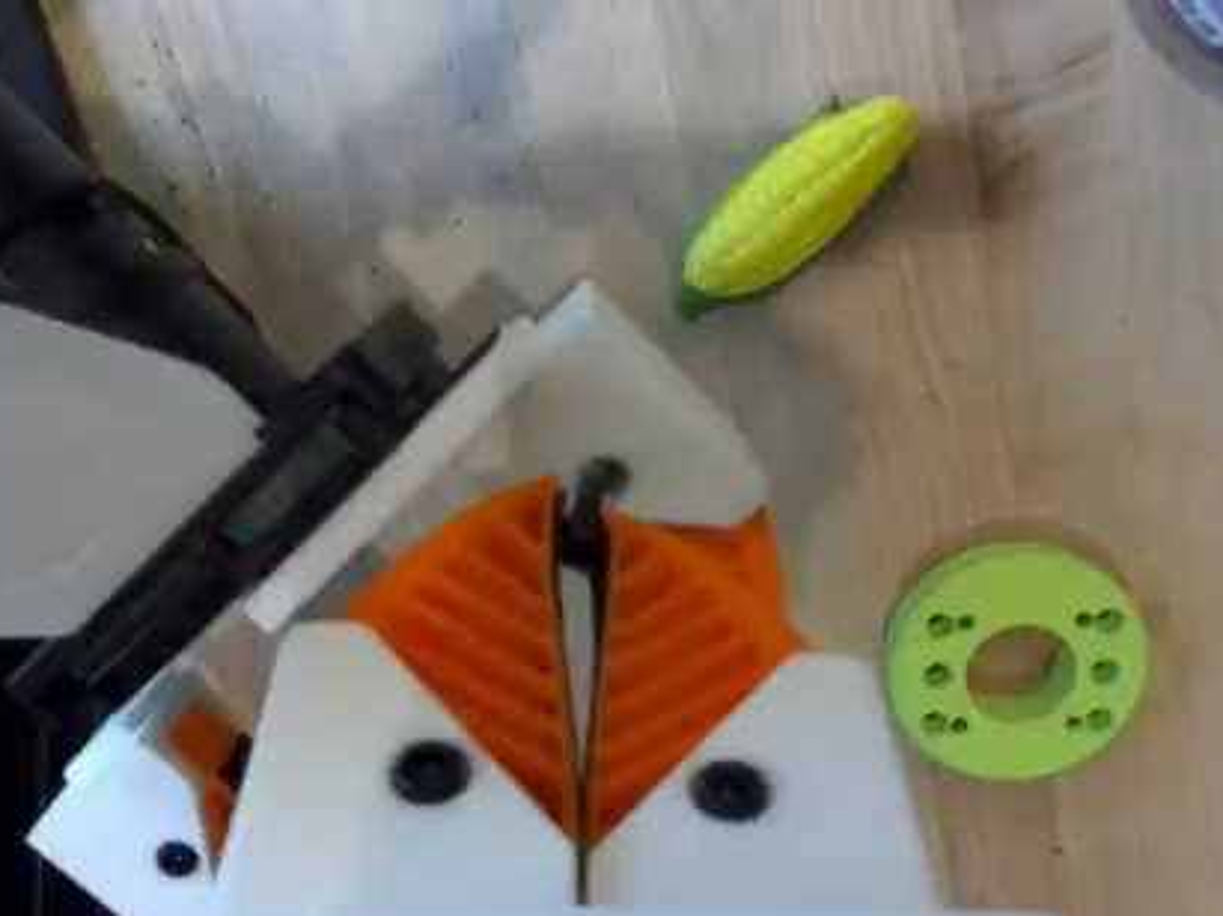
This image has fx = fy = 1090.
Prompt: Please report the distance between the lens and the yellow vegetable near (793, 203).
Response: Roughly 33.5 cm.

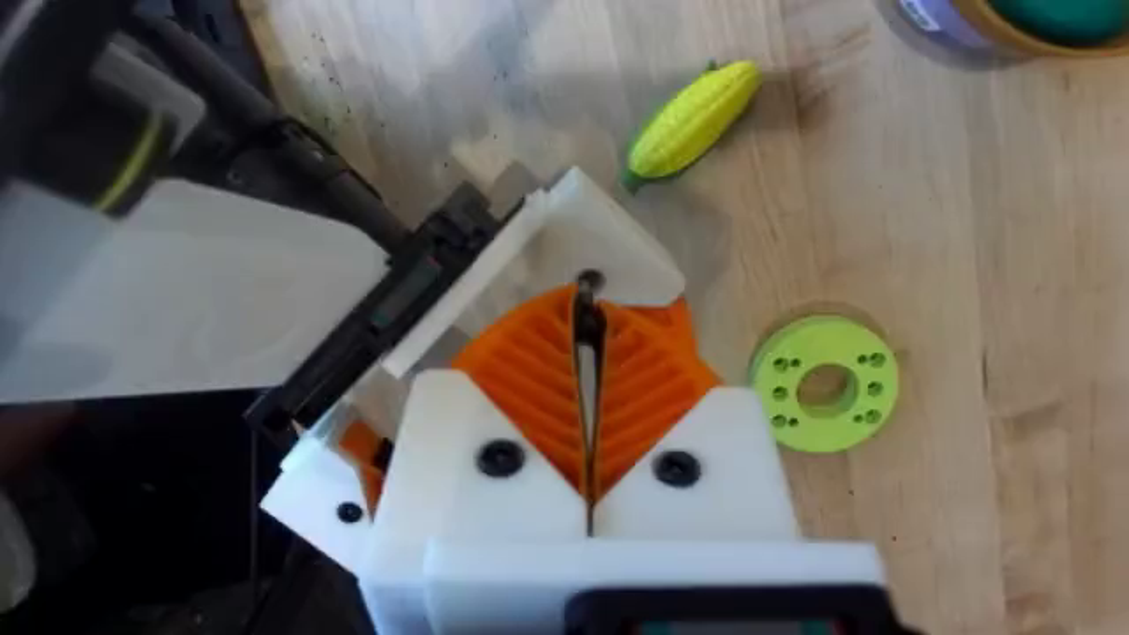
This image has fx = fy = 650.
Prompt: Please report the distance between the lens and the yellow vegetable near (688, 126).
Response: Roughly 34.4 cm.

